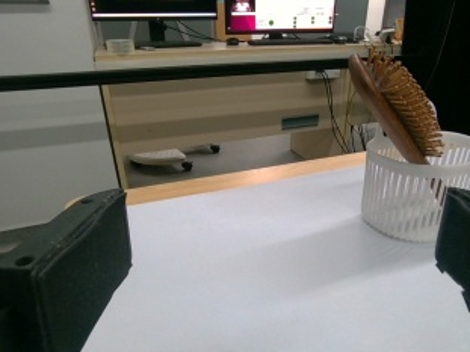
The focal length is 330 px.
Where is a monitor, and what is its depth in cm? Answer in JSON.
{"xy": [275, 18], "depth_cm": 173.0}
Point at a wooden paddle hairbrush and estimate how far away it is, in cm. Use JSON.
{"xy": [398, 103], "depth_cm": 27.6}
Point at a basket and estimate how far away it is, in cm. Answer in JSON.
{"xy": [405, 186], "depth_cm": 32.6}
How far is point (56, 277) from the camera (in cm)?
6.0
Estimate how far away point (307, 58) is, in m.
1.520
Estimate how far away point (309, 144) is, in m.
2.103
